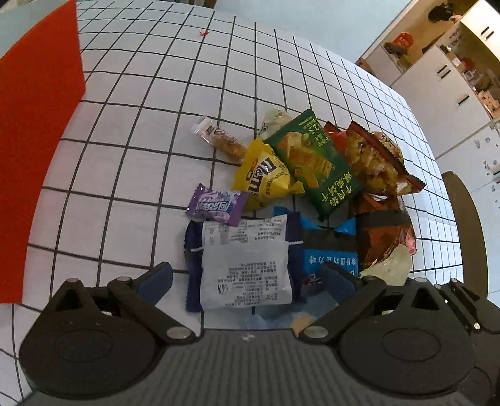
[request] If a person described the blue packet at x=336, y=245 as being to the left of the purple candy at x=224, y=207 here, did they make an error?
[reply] yes
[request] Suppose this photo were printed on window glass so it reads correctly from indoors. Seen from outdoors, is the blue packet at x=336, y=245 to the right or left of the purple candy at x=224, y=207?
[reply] left
